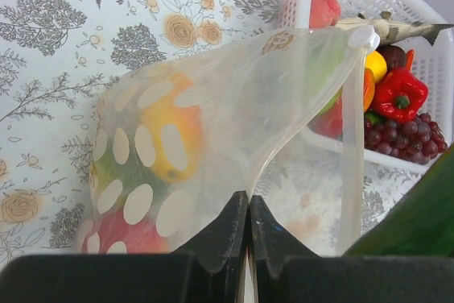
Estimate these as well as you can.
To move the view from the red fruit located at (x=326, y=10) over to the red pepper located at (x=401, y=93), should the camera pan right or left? right
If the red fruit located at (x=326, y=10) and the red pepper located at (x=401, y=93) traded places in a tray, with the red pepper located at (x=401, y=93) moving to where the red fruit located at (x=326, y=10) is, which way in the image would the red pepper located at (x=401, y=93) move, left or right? left
